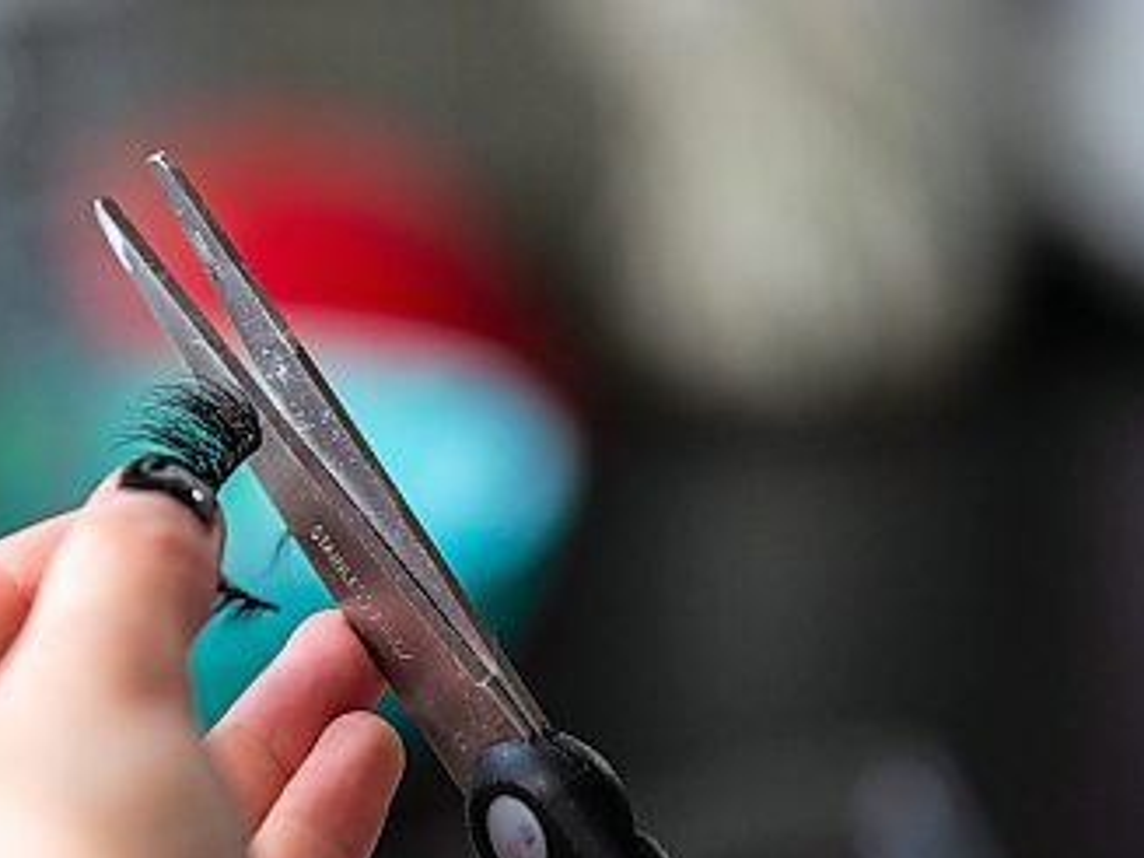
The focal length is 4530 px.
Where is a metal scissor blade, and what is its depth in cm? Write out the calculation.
Position in the image: (341, 537)
Opposite edges: (103, 201), (488, 747)
Size in the image = sqrt((488 - 103)^2 + (747 - 201)^2) = 668 px
True size: about 8.7 cm
Distance from the camera = focal length * true size / size in the image = 4530 * 8.7 / 668 = 59.0 cm
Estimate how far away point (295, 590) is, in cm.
59.7
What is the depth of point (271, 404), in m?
0.592
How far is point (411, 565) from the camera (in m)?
0.591
